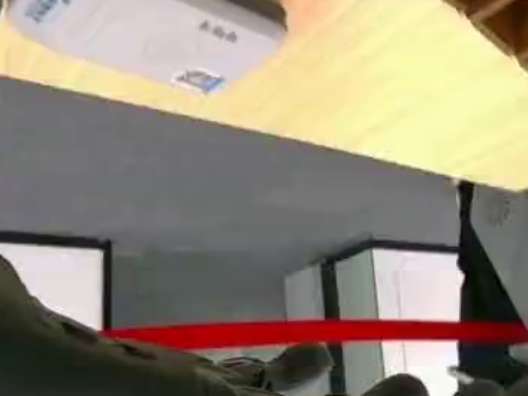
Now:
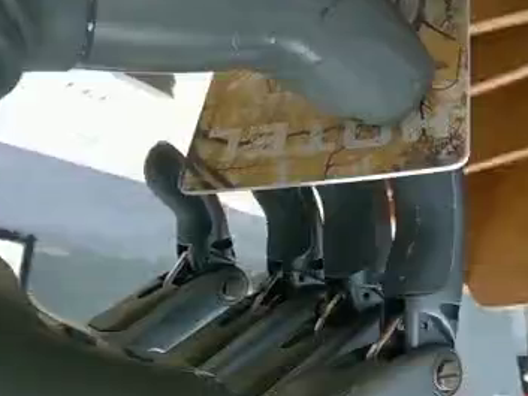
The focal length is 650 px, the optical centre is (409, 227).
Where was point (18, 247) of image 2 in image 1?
[97, 254]
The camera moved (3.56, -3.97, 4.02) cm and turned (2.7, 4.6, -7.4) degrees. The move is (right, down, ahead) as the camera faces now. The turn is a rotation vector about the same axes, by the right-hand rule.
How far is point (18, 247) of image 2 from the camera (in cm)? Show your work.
In image 1: (97, 254)
Lens distortion: small
With the camera's turn undone = (97, 254) rotated by (-2.7, -4.6, 7.4) degrees = (27, 241)
Parallax in x = 27 - 18 = 9 px, too small to triangulate
Depth ~ 317.0 cm
